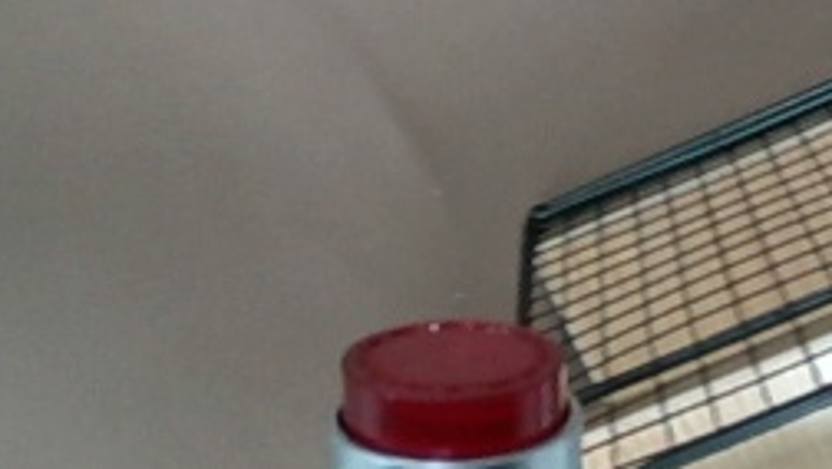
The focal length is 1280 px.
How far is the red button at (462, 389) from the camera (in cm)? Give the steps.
Real span ≈ 2.3 cm
Endpoints: (345, 389), (566, 389)
Span in pixels = 566 - 345 = 221 px
Depth = focal length · real span / span in pixels = 1280 · 2.3 / 221 = 13.3 cm
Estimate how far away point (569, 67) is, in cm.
46.2
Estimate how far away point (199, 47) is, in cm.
46.2
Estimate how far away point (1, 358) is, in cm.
50.5
